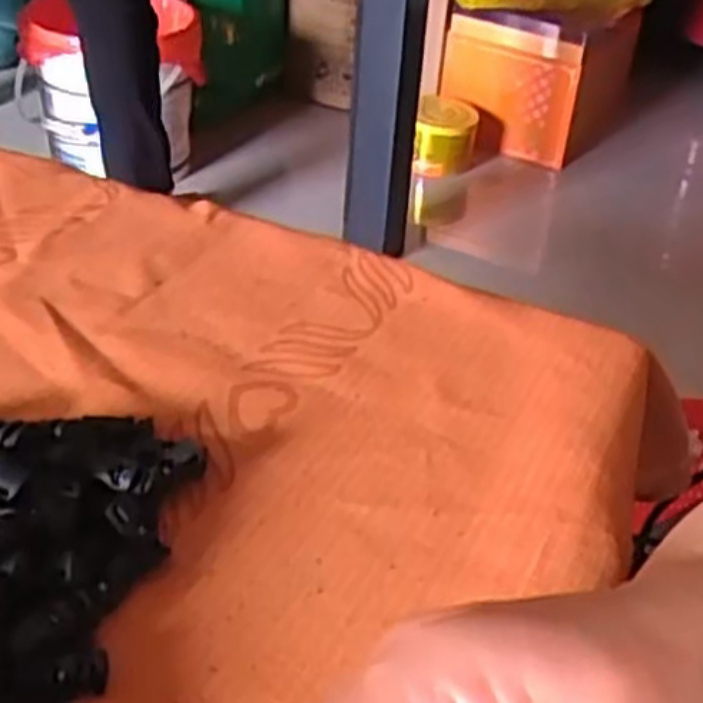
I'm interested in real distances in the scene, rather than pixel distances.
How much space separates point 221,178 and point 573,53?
0.666m

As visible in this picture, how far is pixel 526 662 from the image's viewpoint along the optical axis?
180 millimetres

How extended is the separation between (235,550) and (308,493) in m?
0.038

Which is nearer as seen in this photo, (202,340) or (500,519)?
(500,519)

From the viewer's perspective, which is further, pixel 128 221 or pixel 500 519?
pixel 128 221

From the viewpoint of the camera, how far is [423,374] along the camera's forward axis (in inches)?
17.19

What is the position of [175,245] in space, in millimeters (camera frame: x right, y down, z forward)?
(-93, -56, 512)

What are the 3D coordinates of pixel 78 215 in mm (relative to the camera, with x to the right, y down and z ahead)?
(-149, -74, 531)

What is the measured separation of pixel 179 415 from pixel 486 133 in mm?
1453

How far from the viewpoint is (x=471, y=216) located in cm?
178.1

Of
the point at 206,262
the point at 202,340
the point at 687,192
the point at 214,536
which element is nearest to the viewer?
the point at 214,536

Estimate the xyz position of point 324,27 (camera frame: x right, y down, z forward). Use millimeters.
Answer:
(-53, -628, 1842)

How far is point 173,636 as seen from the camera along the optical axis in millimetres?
321

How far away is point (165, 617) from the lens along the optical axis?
32.7 centimetres

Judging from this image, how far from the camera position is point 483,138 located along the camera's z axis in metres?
1.757

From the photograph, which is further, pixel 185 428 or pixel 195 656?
pixel 185 428

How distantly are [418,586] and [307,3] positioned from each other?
167.1 cm

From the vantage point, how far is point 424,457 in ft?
1.292

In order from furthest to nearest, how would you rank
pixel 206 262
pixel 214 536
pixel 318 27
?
pixel 318 27 → pixel 206 262 → pixel 214 536

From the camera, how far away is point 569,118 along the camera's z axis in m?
1.767

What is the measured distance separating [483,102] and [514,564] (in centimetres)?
152.2

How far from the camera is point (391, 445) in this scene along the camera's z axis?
39.7cm

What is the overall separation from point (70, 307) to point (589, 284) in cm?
155.9
